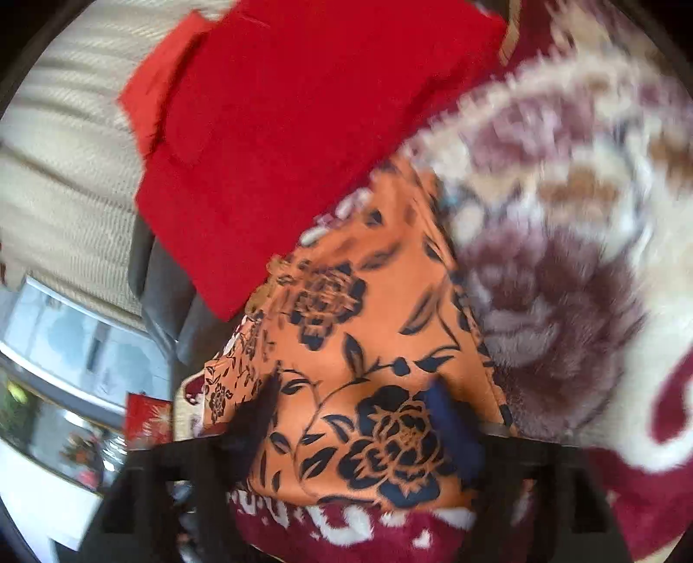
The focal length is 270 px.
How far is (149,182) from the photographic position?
487 mm

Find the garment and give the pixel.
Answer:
(368, 347)

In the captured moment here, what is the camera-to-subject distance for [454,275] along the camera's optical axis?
143 mm

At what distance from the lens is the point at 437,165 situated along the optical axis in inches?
9.47

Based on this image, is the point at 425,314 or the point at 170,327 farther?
the point at 170,327

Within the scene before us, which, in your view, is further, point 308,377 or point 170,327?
point 170,327

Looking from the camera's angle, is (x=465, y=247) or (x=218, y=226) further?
(x=218, y=226)

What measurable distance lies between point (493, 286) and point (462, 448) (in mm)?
112

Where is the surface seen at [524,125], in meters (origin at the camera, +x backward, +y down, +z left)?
(-0.163, -0.158, -0.156)

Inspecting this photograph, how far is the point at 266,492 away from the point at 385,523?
0.12 meters

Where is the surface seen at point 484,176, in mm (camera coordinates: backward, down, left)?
(-188, -106, -113)

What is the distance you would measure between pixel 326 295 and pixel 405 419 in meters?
0.13

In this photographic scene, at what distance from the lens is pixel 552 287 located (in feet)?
0.40

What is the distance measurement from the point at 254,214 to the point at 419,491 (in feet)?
1.51

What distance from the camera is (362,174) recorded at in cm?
36.4

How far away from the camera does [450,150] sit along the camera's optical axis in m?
0.23

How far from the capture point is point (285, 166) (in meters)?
0.38

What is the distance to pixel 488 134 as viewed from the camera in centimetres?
19.6
